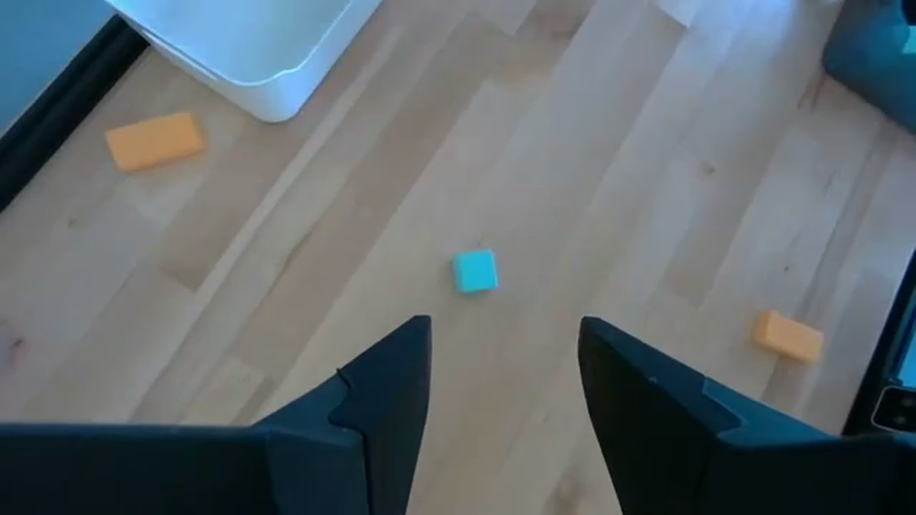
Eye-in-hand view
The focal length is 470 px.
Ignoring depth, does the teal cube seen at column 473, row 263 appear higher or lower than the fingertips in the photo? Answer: higher
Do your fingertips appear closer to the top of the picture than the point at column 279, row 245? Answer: no
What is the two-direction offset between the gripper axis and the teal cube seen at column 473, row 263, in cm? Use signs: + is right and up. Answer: [-0.2, -7.4]
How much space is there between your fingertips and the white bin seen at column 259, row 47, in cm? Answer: 39.5
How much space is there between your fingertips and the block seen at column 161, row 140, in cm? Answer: 37.1
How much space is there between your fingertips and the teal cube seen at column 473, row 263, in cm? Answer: 26.7
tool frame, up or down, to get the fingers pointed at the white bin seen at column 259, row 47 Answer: up
